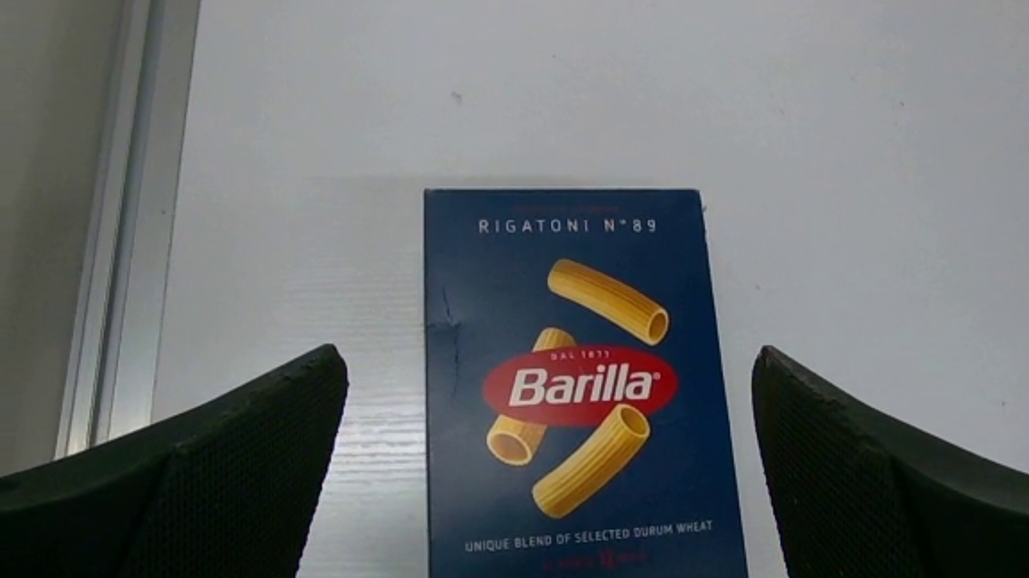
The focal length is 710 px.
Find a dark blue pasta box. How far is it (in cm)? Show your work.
Position in the image: (586, 503)
Edge pixels: (428, 414), (722, 382)
Size in the image = √((722 - 428)² + (414 - 382)²) = 296 px
Real size ≈ 13.3 cm
Depth = focal length × real size / size in the image = 710 × 13.3 / 296 = 31.9 cm
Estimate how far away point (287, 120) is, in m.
0.405
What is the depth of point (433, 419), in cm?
29.8
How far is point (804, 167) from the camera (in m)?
0.455
